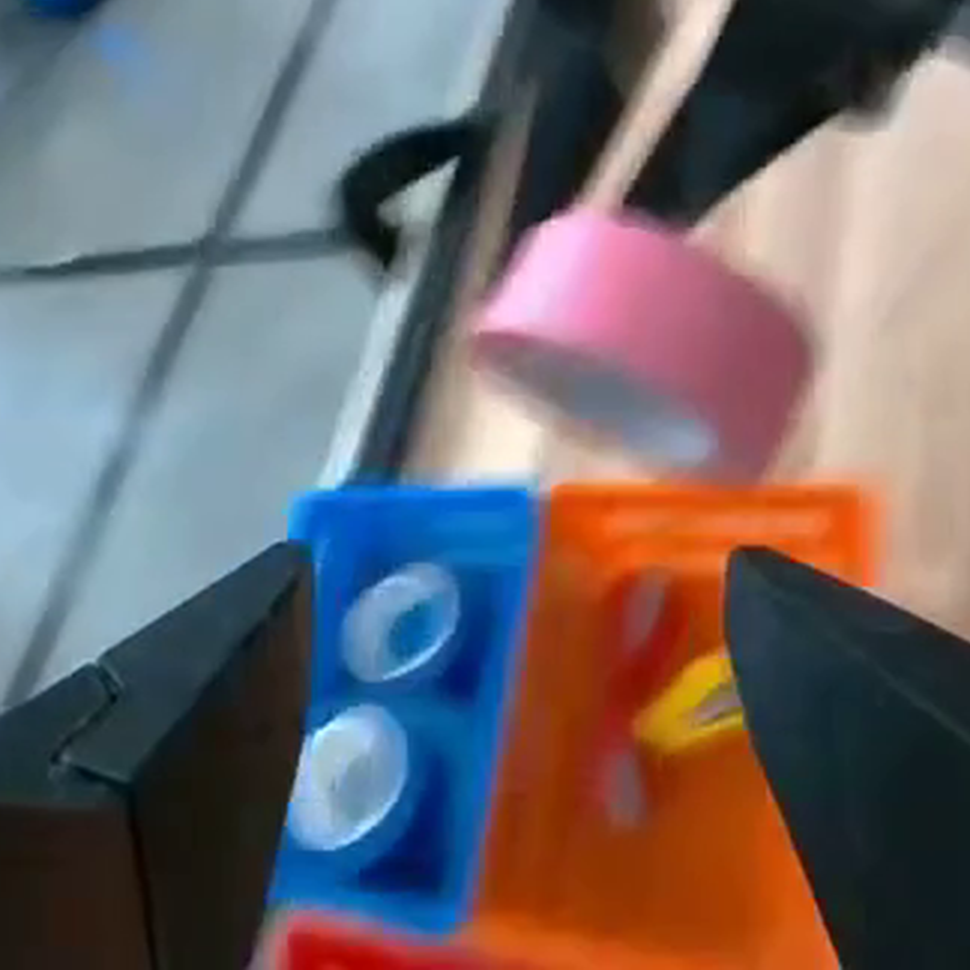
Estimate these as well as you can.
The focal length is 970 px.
In this image, is the orange basket near (708, 531) less than 10 cm from the tips of the fingers? Write 1 for yes and 0 for no. -> 0
In this image, is the blue basket near (408, 675) less than 13 cm from the tips of the fingers? Write 1 for yes and 0 for no. -> 0
